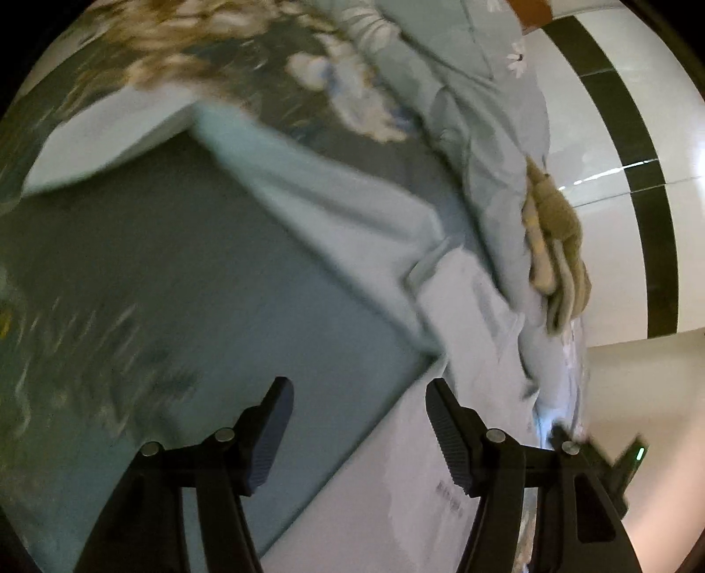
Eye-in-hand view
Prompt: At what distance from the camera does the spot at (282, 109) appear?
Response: 17 cm.

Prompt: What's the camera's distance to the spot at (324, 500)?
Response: 13 cm.

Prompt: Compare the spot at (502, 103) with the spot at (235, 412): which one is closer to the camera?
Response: The spot at (235, 412).

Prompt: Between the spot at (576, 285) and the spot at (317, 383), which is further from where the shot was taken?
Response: The spot at (576, 285).

